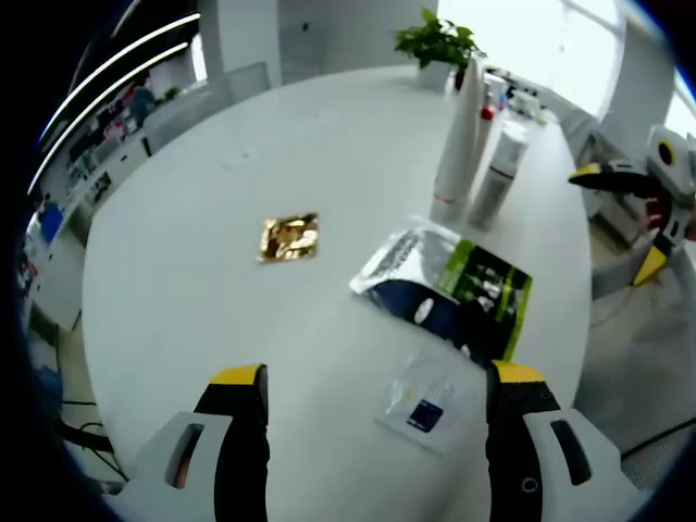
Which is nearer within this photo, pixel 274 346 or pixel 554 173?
pixel 274 346

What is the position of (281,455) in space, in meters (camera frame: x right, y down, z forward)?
(-0.068, 0.142, 0.123)

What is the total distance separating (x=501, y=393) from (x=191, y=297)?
0.901 ft

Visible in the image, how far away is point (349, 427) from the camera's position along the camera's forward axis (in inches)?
5.51

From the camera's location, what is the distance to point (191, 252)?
22.5cm

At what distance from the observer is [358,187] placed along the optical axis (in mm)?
285

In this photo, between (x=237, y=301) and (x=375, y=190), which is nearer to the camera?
(x=237, y=301)

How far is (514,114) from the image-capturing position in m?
0.62

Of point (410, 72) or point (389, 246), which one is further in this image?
point (410, 72)

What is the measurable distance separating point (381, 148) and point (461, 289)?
0.890 feet

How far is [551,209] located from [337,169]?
0.35m

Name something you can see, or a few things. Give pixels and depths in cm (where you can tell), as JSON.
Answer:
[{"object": "gold foil packet", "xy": [288, 236], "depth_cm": 23.8}, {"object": "small clear packet", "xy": [424, 392]}]

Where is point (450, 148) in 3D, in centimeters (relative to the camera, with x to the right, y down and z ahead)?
(7.1, -10.7, 17.8)

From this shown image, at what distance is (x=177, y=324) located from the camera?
17.4 centimetres

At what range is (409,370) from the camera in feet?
0.54

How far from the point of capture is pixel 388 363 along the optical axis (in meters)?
0.17

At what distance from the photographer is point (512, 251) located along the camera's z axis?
23.3 cm

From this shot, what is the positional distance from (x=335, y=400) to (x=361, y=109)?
23.20 inches
